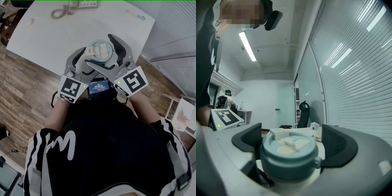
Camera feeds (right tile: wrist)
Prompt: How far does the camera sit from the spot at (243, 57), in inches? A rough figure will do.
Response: 74

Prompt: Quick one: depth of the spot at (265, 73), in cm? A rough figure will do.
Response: 283

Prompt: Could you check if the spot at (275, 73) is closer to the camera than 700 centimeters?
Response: yes

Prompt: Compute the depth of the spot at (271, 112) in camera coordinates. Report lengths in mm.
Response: 2418

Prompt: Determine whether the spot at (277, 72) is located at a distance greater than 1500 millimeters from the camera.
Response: yes

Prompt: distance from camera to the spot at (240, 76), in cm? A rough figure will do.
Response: 248

